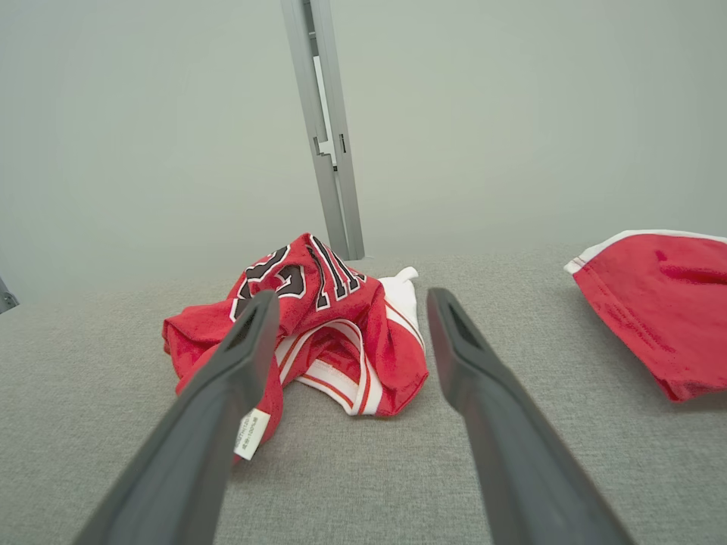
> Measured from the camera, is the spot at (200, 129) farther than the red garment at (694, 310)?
yes
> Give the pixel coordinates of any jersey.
(324, 332)
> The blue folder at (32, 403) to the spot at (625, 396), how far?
I can't spot any blue folder.
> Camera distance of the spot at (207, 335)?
The depth is 10.0 inches.
